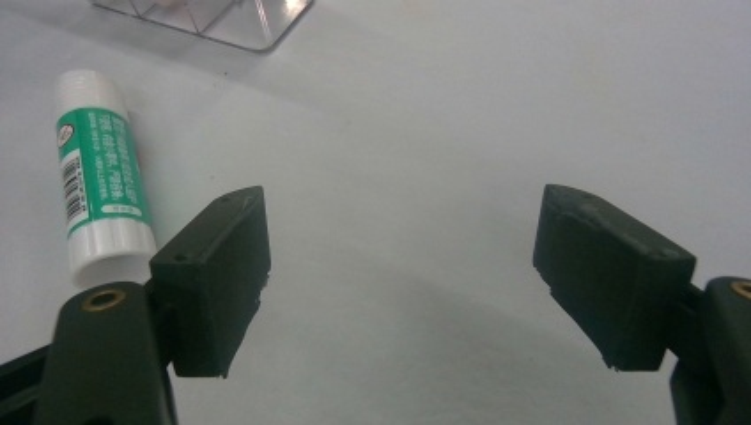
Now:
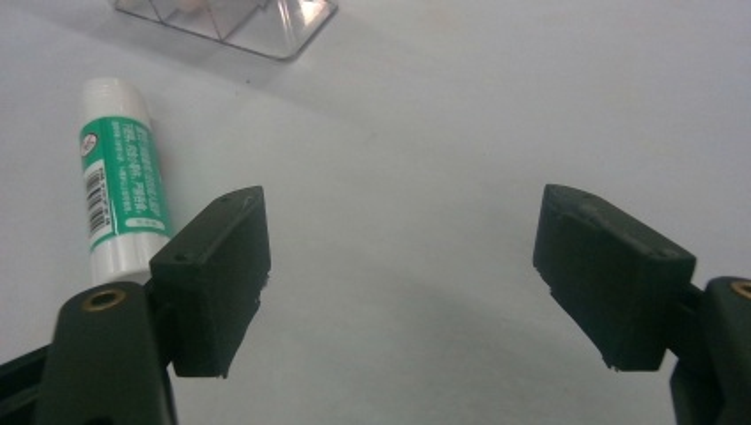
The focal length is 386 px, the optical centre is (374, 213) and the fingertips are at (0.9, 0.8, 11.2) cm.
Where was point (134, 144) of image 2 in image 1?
[110, 134]
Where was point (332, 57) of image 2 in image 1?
[308, 49]
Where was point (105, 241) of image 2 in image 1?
[81, 227]
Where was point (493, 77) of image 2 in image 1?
[470, 68]
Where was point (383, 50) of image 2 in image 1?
[359, 41]
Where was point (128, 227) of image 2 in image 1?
[104, 213]
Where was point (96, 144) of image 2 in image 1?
[72, 134]
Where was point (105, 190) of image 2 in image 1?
[81, 178]
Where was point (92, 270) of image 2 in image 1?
[70, 254]
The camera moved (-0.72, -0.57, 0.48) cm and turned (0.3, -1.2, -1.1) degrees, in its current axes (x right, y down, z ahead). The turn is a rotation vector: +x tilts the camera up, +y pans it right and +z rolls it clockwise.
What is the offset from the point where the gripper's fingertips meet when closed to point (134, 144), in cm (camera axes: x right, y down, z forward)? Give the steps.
In image 1: (110, 134)
Lens distortion: small
Corrected for the turn = (110, 134) rotated by (-0.3, 1.2, 1.1) degrees = (123, 132)
Disparity in y = 132 − 144 = -12 px
Pixels from centre = 132 − 213 = -81 px
Depth = (focal length × move down − pixels from centre × move ahead) ÷ disparity = (386 × (-0.57) − (-81) × 0.48) ÷ (-12) = (-220.02 − (-38.88)) ÷ (-12) = -181.14 ÷ (-12) = 15.1 cm
Right of the camera = (x − centre x) × depth ÷ focal length = (134 − 374) × 15.1 ÷ 386 = -9.4 cm
Down from the camera = (y − centre y) × depth ÷ focal length = (144 − 213) × 15.1 ÷ 386 = -2.7 cm
From the fingertips = (right, down, depth) − fingertips = (-9.4, -2.7, 15.1) − (0.9, 0.8, 11.2) = (-10.3, -3.5, 3.9) cm
Between the fingers? no
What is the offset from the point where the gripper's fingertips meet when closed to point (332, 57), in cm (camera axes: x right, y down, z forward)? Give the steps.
In image 1: (308, 49)
Lens distortion: small
Corrected for the turn = (308, 49) rotated by (-0.3, 1.2, 1.1) degrees = (320, 51)
Disparity in x = 320 − 332 = -12 px
Pixels from centre = 320 − 374 = -54 px
Depth = (focal length × move right − pixels from centre × move ahead) ÷ disparity = (386 × (-0.72) − (-54) × 0.48) ÷ (-12) = (-277.92 − (-25.92)) ÷ (-12) = -252 ÷ (-12) = 21.0 cm
Right of the camera = (x − centre x) × depth ÷ focal length = (332 − 374) × 21.0 ÷ 386 = -2.3 cm
Down from the camera = (y − centre y) × depth ÷ focal length = (57 − 213) × 21.0 ÷ 386 = -8.5 cm
From the fingertips = (right, down, depth) − fingertips = (-2.3, -8.5, 21.0) − (0.9, 0.8, 11.2) = (-3.2, -9.3, 9.8) cm
Between the fingers? no
